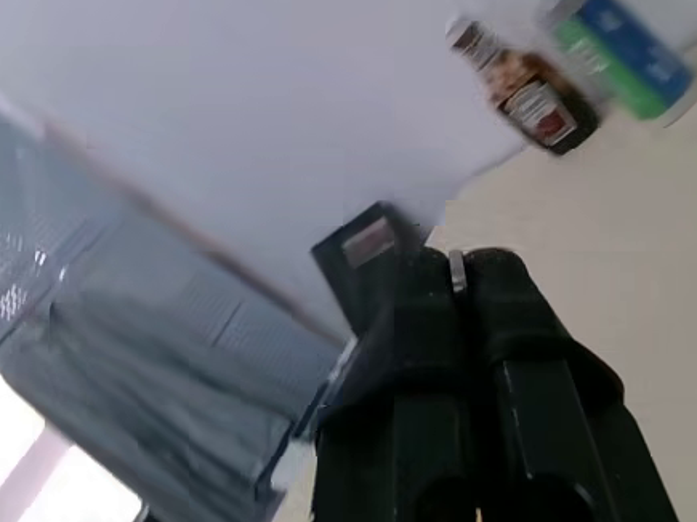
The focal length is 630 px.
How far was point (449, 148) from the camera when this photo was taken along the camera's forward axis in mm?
895

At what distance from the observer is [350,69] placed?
34.28 inches

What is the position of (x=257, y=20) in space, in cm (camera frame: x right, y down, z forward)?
(-12.9, -34.4, 88.7)

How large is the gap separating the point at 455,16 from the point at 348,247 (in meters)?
0.646

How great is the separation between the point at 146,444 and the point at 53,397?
22.6 centimetres

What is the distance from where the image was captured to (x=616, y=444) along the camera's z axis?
0.062m

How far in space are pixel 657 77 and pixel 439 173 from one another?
46.1 cm

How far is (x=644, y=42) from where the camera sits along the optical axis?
50.7 centimetres

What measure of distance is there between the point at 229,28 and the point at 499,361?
0.953m

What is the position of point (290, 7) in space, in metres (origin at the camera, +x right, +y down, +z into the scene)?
(-0.077, -0.342, 0.835)

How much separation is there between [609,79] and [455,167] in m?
0.400

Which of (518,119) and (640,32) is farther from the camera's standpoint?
(518,119)

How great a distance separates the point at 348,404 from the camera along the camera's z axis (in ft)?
0.223

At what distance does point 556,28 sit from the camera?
52.1 centimetres

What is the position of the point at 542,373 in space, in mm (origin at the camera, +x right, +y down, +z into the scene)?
(20, 12, 66)

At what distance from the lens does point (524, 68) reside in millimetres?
641

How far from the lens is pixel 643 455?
6.1 centimetres

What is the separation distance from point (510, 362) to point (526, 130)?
25.95 inches

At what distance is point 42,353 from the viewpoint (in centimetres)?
145.0
